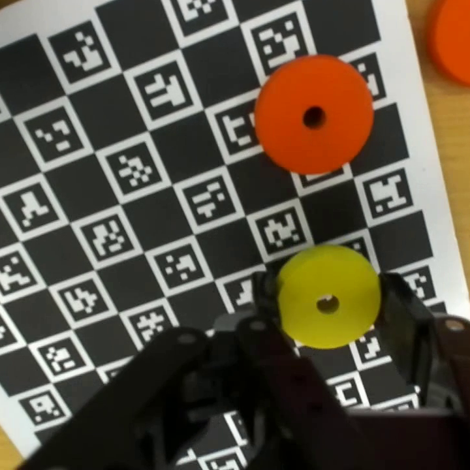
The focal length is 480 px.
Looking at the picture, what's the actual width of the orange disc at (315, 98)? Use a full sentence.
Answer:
In reality, the orange disc at (315, 98) is 3.7 centimetres wide.
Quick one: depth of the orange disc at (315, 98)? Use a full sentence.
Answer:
The z-distance from the camera to the orange disc at (315, 98) is 14.8 centimetres.
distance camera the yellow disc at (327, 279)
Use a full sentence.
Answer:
The yellow disc at (327, 279) lies at roughly 15.9 centimetres from the camera.
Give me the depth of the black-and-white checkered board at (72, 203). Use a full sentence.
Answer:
Seen from the camera, the black-and-white checkered board at (72, 203) lies at a depth of 17.0 centimetres.
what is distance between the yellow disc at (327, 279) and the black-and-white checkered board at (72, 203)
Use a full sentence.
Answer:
Going straight from the yellow disc at (327, 279) to the black-and-white checkered board at (72, 203) covers 9.3 centimetres.
